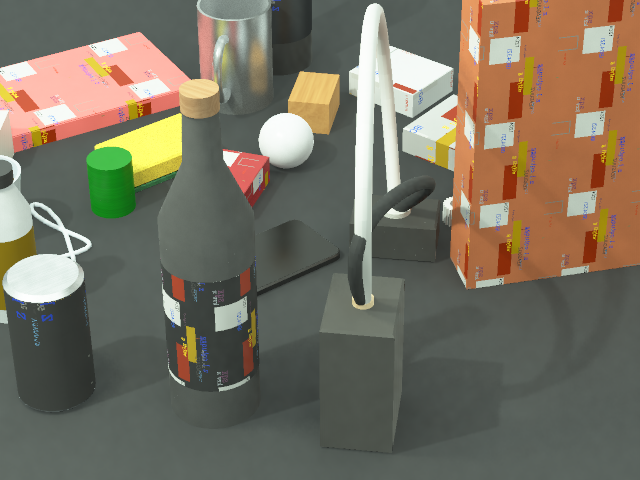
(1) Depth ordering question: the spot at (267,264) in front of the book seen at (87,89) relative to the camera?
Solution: yes
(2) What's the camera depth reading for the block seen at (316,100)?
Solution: about 5.7ft
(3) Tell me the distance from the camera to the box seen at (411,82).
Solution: about 5.9ft
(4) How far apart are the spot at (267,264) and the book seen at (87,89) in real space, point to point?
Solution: about 1.2ft
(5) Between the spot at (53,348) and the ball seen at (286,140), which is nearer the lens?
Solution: the spot at (53,348)
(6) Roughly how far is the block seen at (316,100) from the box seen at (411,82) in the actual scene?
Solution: about 0.4ft
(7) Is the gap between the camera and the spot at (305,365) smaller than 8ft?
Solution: yes
